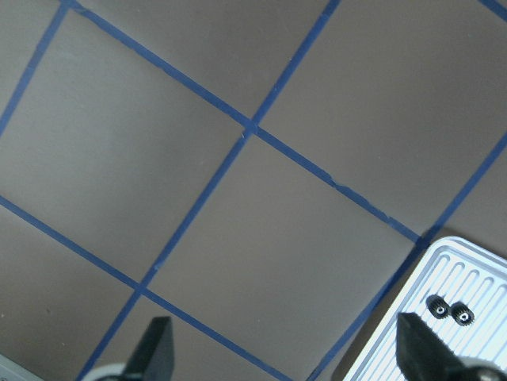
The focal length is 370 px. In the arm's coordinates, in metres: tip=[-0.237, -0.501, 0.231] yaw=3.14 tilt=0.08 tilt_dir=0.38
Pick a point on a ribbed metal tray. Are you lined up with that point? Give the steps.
Ribbed metal tray: pixel (475, 274)
Spot straight below the gripper: (283, 212)
Error right in the picture ≈ 0.202 m
Error up in the picture ≈ -0.068 m
Picture right, in the arm's axes = (cos(yaw), sin(yaw)) = (cos(3.14), sin(3.14)) = (-1.000, 0.002)
Picture up, in the arm's axes = (-sin(yaw), cos(yaw)) = (-0.002, -1.000)
Move = error right · picture right + error up · picture up = 0.202 · (-1.000, 0.002) + (-0.068) · (-0.002, -1.000) = (-0.202, 0.068) m
Target = tip + move = (-0.237, -0.501) + (-0.202, 0.068) = (-0.439, -0.433) m
Distance to move = √((-0.202)² + 0.068²) = 0.213 m
Lined up (within 0.02 m)? 0.213 ≥ 0.02, so no
